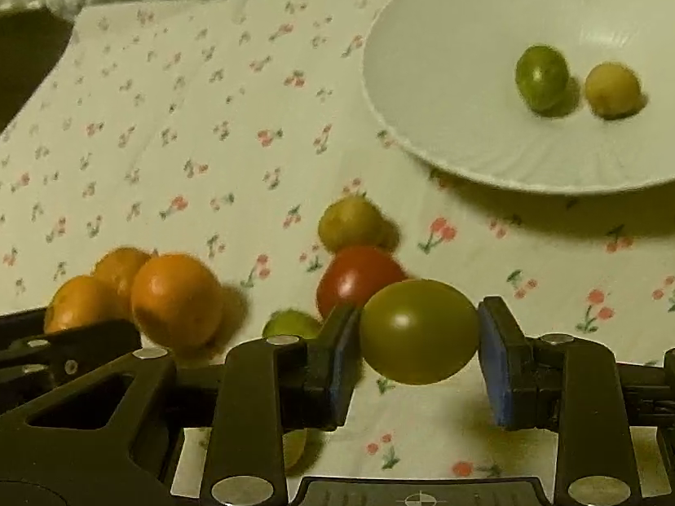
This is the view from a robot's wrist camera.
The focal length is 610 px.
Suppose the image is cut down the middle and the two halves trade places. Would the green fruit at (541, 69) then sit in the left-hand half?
Yes
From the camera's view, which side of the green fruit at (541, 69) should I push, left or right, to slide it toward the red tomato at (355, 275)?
Right
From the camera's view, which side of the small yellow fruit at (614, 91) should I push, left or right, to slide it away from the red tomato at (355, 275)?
Left
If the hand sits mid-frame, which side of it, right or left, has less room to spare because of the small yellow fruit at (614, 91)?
Right
